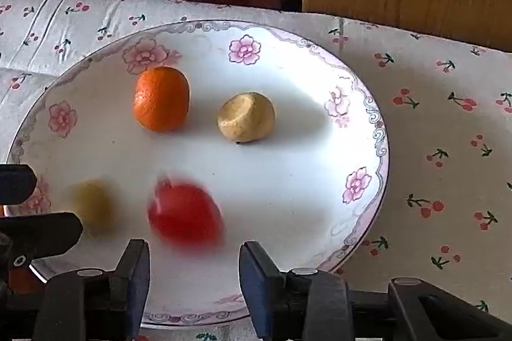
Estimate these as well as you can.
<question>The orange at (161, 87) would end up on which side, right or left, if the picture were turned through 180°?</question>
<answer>Right</answer>
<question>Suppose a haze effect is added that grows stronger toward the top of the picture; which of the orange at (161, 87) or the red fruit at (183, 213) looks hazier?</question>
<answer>The orange</answer>
